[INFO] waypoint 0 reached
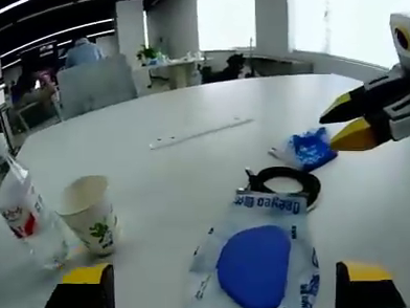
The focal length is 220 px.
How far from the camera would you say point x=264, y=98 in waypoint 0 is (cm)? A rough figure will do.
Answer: Approximately 81 centimeters.
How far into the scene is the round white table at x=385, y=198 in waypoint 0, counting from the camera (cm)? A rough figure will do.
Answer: About 27 centimeters.
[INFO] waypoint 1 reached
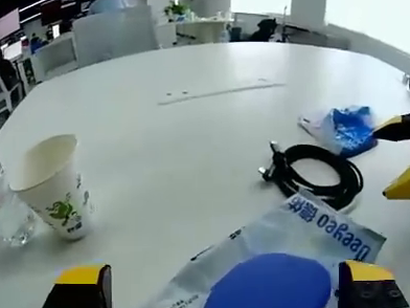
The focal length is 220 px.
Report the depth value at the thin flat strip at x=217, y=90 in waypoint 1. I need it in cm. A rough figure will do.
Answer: It's roughly 45 centimeters from the lens.
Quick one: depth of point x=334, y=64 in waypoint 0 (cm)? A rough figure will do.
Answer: Somewhere near 206 centimeters.
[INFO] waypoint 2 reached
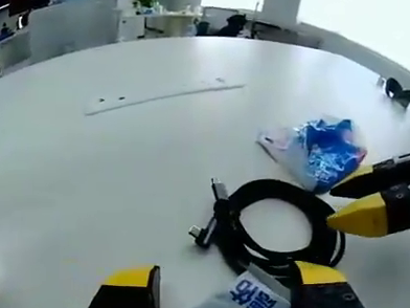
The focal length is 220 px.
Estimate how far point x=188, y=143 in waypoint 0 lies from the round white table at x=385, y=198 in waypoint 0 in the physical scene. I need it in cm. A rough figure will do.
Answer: Looks like 42 centimeters.
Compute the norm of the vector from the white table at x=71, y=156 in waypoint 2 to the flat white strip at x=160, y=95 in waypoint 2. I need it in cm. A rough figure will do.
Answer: Close to 18 centimeters.
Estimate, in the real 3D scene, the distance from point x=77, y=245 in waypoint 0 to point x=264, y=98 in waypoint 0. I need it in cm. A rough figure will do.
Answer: Straight line: 77 centimeters.
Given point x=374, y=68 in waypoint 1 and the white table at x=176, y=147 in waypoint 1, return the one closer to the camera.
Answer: The white table at x=176, y=147 in waypoint 1, it seems.
